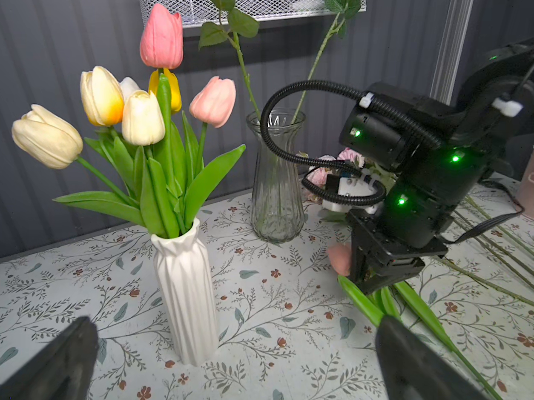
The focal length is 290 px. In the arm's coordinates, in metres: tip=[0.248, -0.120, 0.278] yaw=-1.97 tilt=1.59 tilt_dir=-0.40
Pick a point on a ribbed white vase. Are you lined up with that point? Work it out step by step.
Ribbed white vase: at (185, 292)
Spot straight below the gripper: below the image
Offset right in the image ≈ -0.066 m
Offset up in the image ≈ 0.154 m
Image right, in the arm's axes = (cos(yaw), sin(yaw)) = (cos(-1.97), sin(-1.97)) = (-0.389, -0.921)
Image up, in the arm's axes = (-sin(yaw), cos(yaw)) = (0.921, -0.389)
Move = offset right · image right + offset up · image up = -0.066 · (-0.389, -0.921) + 0.154 · (0.921, -0.389) = (0.168, 0.001) m
Goal = tip + move = (0.248, -0.120) + (0.168, 0.001) = (0.416, -0.119) m
Length of the move = √(0.168² + 0.001²) = 0.168 m
Lined up (within 0.02 m)? 0.168 ≥ 0.02, so no
